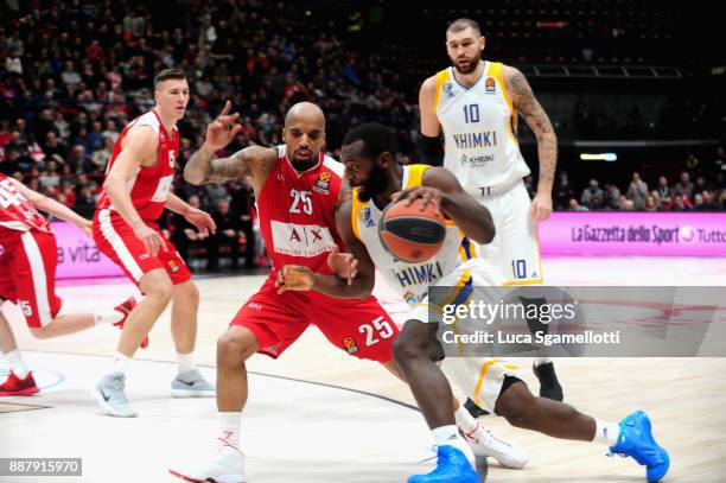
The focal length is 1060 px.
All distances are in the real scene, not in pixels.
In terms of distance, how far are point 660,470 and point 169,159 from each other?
3.45 m

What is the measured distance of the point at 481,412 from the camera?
5.64 m

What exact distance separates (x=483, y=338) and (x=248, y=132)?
48.1 ft

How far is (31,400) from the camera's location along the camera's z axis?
6.15 metres

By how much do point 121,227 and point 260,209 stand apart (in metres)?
1.60

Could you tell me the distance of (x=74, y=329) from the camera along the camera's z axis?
21.7 feet

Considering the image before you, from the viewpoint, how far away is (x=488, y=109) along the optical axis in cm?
569

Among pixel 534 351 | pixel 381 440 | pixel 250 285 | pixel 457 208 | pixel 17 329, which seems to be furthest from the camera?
pixel 250 285

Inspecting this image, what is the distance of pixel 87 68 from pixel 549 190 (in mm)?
13718

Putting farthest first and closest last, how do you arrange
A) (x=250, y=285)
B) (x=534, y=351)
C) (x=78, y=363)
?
(x=250, y=285) > (x=78, y=363) > (x=534, y=351)

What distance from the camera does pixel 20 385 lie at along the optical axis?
249 inches

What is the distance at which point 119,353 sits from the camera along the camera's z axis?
5961mm

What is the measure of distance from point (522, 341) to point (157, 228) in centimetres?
233

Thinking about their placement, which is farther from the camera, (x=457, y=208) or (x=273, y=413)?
(x=273, y=413)

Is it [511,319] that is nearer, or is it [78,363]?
[511,319]

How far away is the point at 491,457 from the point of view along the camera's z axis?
178 inches

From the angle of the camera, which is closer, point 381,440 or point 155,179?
point 381,440

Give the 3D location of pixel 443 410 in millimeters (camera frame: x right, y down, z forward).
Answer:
(290, 610, 3826)

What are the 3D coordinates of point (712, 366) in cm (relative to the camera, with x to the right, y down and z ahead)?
(233, 83, 703)

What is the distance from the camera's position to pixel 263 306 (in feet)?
15.1

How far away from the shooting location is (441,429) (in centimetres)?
380

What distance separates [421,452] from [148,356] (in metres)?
3.60

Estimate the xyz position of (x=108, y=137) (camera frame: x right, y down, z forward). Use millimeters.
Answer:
(-3836, -1574, 15914)
